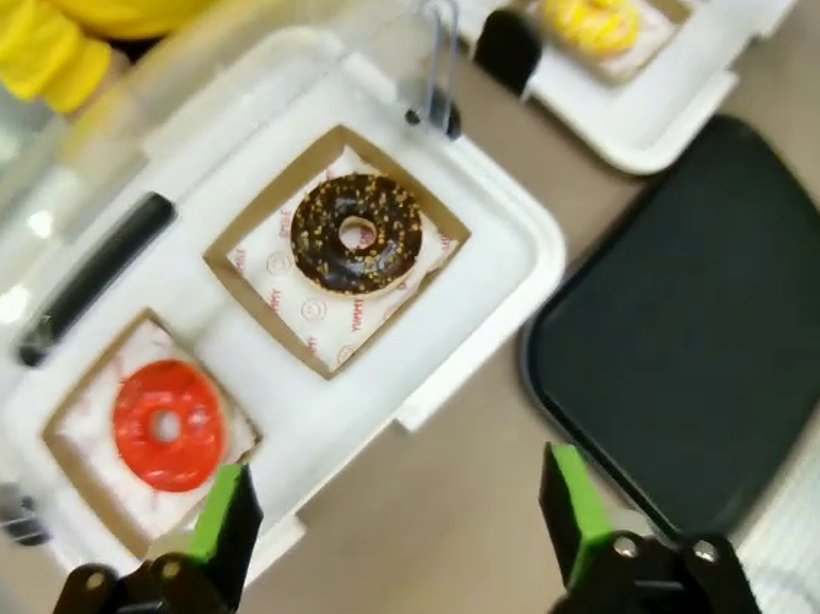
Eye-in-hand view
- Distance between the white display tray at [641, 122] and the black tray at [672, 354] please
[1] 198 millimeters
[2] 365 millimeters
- [1]
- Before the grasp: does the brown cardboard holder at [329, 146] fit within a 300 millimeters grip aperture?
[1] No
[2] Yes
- [2]
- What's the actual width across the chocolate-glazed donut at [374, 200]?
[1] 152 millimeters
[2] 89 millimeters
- [2]
